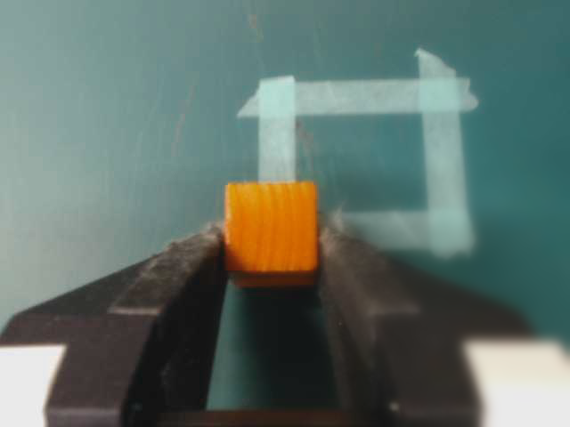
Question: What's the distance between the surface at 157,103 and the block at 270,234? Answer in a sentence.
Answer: My estimate is 0.076 metres.

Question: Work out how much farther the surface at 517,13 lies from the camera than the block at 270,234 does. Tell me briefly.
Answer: Something like 0.055 metres.

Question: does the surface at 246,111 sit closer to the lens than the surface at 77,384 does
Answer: No.

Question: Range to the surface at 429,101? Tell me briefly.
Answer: 0.192 metres from the camera.

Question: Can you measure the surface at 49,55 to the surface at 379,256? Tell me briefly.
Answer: 0.142 metres or so.

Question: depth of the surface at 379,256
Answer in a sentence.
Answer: The depth is 0.123 metres.

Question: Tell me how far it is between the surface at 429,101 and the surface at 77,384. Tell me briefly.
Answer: About 0.150 metres apart.

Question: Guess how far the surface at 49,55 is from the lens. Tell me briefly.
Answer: 0.200 metres from the camera.

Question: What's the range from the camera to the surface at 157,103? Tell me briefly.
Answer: About 0.194 metres.

